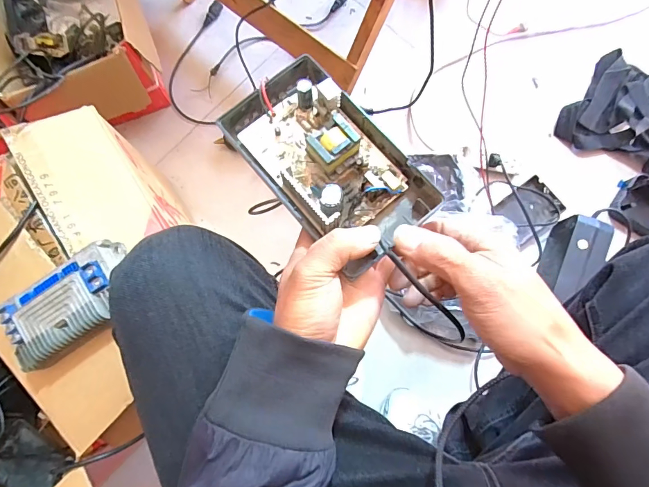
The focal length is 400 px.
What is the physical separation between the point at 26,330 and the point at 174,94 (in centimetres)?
59.2

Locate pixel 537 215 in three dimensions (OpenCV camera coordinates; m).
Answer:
(0.431, -0.057, 0.808)

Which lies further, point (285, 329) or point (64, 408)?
point (64, 408)

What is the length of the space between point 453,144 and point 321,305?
0.65 meters

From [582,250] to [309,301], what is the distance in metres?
0.63

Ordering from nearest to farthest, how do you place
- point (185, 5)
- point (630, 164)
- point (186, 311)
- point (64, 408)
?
point (186, 311)
point (64, 408)
point (630, 164)
point (185, 5)

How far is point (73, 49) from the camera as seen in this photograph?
0.81m

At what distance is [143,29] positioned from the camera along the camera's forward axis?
75.0cm

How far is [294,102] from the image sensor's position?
33.4cm

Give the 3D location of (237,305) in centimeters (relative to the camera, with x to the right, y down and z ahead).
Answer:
(-6.9, 4.9, 31.7)

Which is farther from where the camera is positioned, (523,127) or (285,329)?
(523,127)

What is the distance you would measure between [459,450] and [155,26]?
102.5 cm

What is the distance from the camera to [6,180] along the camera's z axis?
51.8 cm

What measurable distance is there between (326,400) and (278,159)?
0.614ft

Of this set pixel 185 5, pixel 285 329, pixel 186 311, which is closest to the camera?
pixel 285 329

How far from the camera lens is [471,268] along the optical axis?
0.25m

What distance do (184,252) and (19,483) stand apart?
2.199 ft

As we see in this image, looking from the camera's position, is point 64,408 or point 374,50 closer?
point 64,408

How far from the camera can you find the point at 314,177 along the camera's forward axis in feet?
1.04

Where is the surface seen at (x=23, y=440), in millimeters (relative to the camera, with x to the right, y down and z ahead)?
(-518, 339, 688)

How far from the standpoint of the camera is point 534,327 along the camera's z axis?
23.8 centimetres

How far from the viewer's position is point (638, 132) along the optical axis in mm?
822

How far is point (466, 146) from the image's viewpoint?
0.80m
